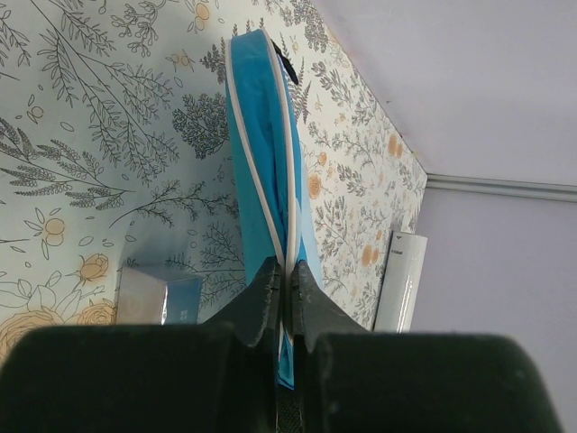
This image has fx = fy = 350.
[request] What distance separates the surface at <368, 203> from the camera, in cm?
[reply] About 58.3 centimeters from the camera.
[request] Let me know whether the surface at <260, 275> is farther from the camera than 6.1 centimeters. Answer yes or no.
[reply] Yes.
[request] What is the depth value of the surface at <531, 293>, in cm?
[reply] Somewhere near 72.8 centimeters.
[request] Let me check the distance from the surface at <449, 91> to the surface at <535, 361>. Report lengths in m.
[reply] About 0.575 meters, straight-line.
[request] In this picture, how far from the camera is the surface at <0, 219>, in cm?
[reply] Maybe 19.3 centimeters.
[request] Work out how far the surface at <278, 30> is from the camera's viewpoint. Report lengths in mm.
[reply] Its depth is about 346 millimeters.
